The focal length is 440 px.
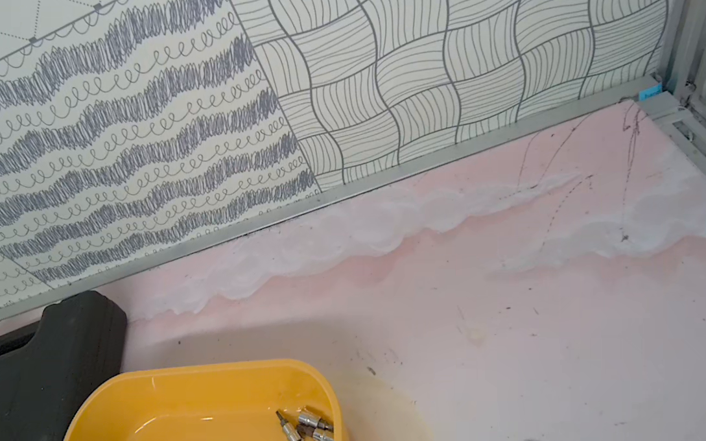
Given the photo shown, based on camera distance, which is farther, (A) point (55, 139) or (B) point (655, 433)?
(A) point (55, 139)

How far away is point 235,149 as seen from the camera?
46.8cm

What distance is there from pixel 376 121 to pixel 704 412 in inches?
13.38

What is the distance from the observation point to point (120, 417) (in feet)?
1.239

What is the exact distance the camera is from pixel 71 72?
1.229ft

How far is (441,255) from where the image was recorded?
42.4cm

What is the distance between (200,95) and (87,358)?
265 mm

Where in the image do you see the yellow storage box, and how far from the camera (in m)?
[187, 440], 0.377 m

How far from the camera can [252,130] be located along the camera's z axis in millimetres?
454

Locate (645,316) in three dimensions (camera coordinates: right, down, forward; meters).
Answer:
(0.212, 0.066, 0.348)

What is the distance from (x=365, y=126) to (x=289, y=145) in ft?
0.279

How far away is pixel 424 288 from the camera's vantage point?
1.343ft

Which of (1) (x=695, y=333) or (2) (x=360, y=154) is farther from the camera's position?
(2) (x=360, y=154)

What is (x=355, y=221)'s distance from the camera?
477 mm

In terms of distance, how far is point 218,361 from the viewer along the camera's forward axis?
0.421m

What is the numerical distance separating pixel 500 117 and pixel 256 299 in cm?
32.7

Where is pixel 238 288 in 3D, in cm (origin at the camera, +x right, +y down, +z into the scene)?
(-12.8, 6.9, 46.8)

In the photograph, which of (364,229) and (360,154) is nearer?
(364,229)
